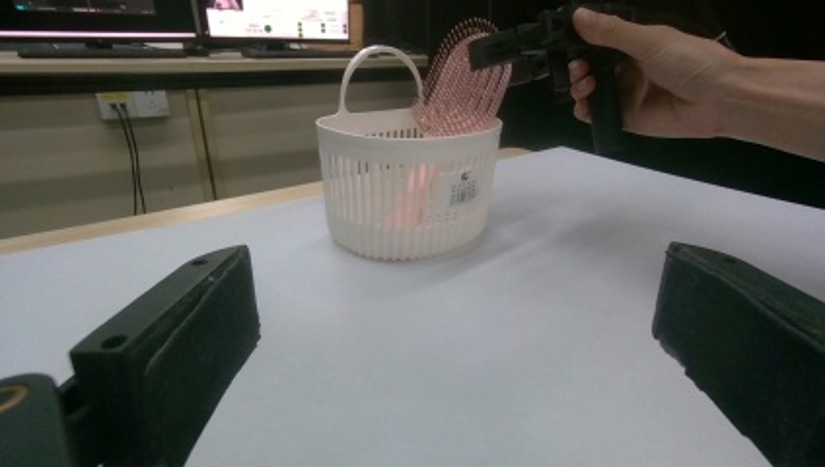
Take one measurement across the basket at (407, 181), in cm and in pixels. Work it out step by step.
Actual size ~ 13.9 cm
Opposite edges: (320, 142), (492, 171)
Apparent size = sqrt((492 - 320)**2 + (171 - 142)**2) = 174 px
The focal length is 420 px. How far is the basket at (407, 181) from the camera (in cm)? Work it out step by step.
Depth = focal length * actual size / apparent size = 420 * 13.9 / 174 = 33.6 cm
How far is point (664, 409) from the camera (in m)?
0.212
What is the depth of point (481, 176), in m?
0.336
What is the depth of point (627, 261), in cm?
35.4
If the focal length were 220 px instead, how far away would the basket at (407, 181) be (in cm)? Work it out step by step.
Depth = focal length * actual size / apparent size = 220 * 13.9 / 174 = 17.6 cm
